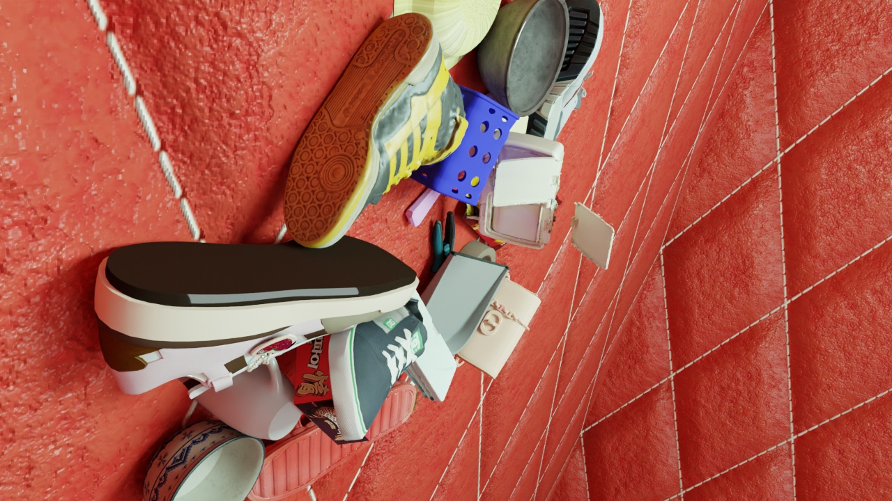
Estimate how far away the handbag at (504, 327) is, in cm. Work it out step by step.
Opposite edges: (526, 288), (477, 368)
Real size across the view: about 16.4 cm
Apparent size = sqrt((526 - 477)^2 + (368 - 288)^2) = 94 px
Focal length: about 640 px
Distance = focal length * real size / apparent size = 640 * 16.4 / 94 = 111.7 cm
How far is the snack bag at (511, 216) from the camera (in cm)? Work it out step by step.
Opposite edges: (463, 215), (558, 205)
Real size across the view: about 14.6 cm
Apparent size = sqrt((558 - 463)^2 + (215 - 205)^2) = 96 px
Distance = focal length * real size / apparent size = 640 * 14.6 / 96 = 97.3 cm
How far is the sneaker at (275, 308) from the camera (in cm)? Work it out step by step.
Opposite edges: (93, 297), (416, 287)
Real size across the view: about 27.9 cm
Apparent size = sqrt((416 - 93)^2 + (297 - 287)^2) = 323 px
Distance = focal length * real size / apparent size = 640 * 27.9 / 323 = 55.3 cm
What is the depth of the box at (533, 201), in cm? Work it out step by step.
Opposite edges: (479, 196), (614, 232)
Real size across the view: about 17.0 cm
Apparent size = sqrt((614 - 479)^2 + (232 - 196)^2) = 140 px
Distance = focal length * real size / apparent size = 640 * 17.0 / 140 = 77.7 cm
